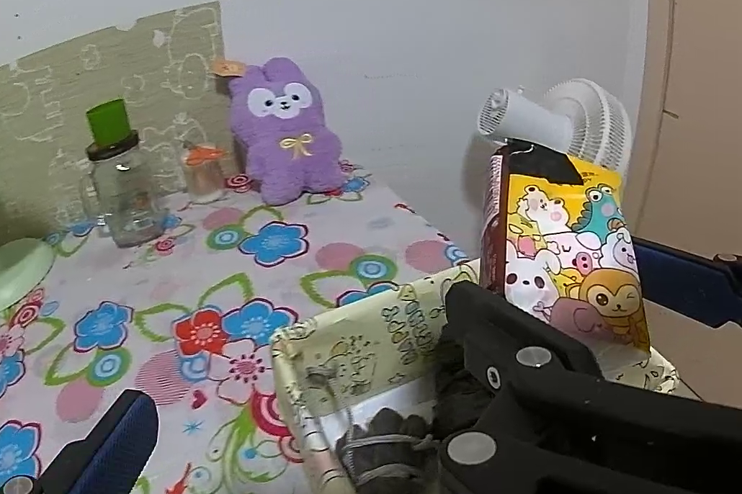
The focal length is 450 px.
Q: From the camera's view, to reach the purple plush bunny, which way must the white fan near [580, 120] travel horizontally?
A: Left.
Q: Is the purple plush bunny too wide for the robot's fingers, which open to 7.4 cm? Write 1 for yes and 0 for no.
A: 1
